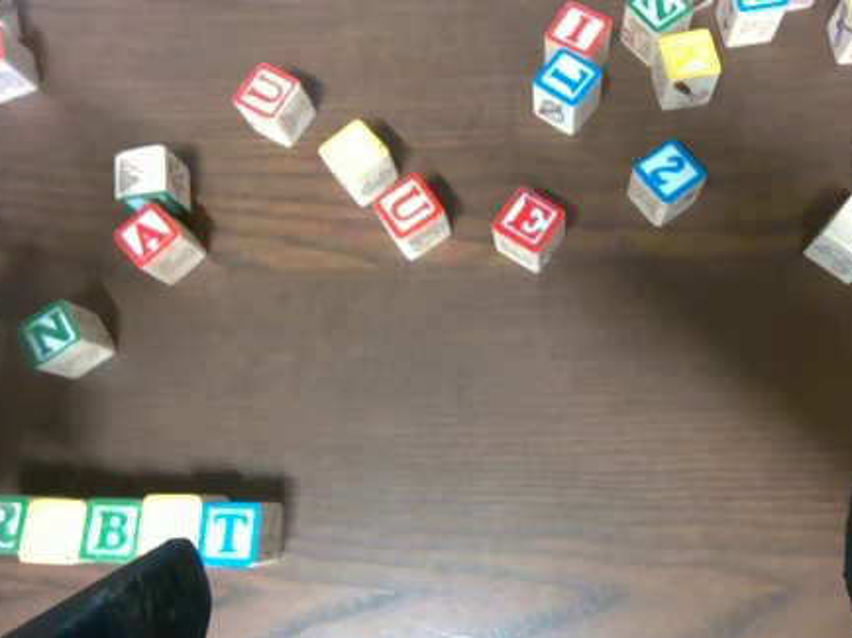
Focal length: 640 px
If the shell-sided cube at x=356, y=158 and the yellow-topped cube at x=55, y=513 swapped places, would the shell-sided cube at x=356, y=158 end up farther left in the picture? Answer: yes
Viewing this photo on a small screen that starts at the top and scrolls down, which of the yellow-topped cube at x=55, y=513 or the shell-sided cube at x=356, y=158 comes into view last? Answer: the yellow-topped cube
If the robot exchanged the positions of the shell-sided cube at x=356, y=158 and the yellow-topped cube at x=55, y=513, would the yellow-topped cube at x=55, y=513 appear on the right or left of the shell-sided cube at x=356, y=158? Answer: right
